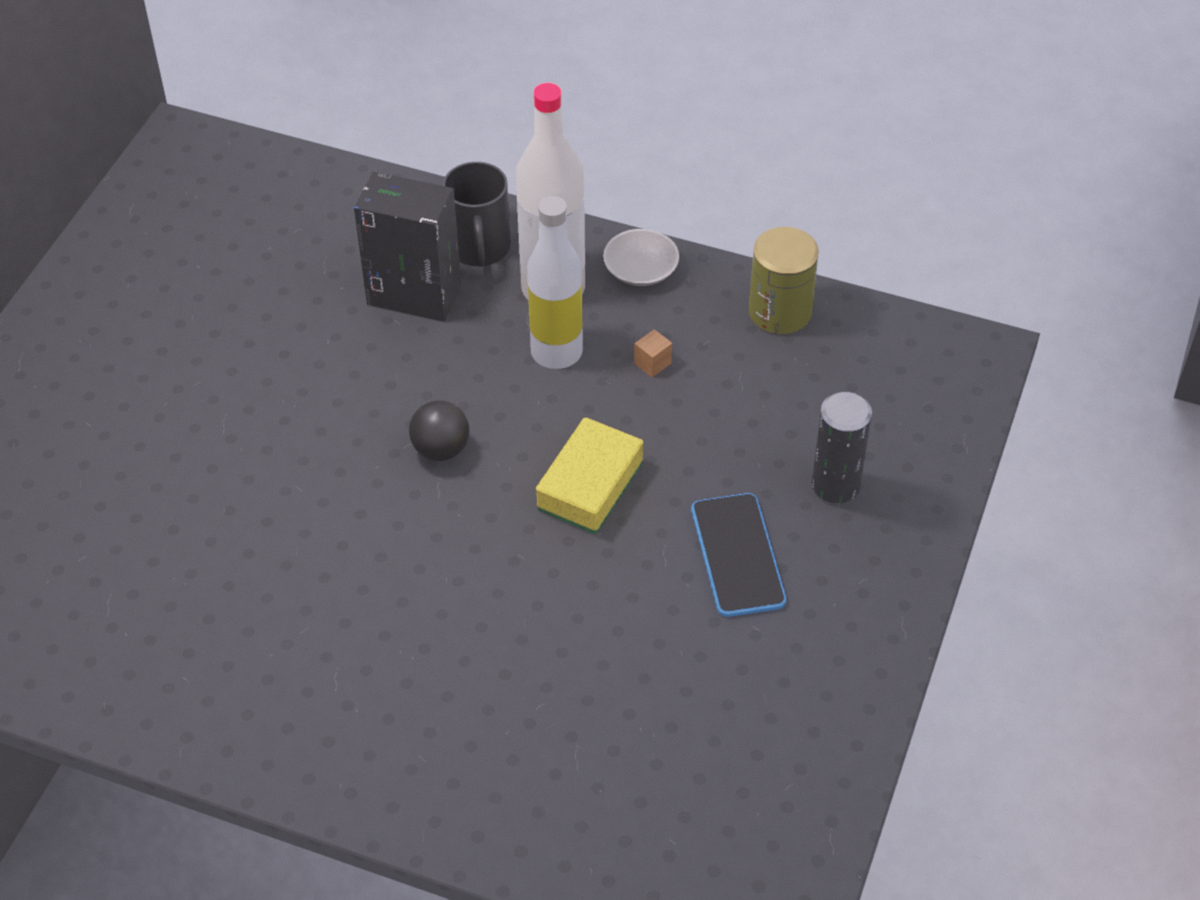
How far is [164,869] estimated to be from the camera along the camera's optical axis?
277.1cm

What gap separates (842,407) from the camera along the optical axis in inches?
83.18

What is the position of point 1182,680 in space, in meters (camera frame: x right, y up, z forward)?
(0.852, -0.337, 2.957)

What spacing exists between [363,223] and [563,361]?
0.903ft

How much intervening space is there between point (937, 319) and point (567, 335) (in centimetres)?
44.2

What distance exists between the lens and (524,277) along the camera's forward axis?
2.371 m

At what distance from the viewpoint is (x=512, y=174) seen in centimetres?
362.9

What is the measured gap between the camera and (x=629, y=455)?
7.199 feet

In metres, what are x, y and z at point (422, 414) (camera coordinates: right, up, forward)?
(-0.193, 0.039, 2.201)

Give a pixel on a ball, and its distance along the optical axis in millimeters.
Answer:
(439, 430), 2192 millimeters

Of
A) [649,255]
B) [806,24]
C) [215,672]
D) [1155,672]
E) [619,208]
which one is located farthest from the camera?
[806,24]

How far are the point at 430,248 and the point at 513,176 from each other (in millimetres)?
1374

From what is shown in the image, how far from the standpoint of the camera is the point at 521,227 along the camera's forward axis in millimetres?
2308

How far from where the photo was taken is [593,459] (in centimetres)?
219.1

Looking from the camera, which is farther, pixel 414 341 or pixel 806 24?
pixel 806 24

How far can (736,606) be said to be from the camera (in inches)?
82.98

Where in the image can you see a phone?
(738, 555)

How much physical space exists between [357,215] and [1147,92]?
6.606ft

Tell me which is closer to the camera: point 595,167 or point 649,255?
point 649,255
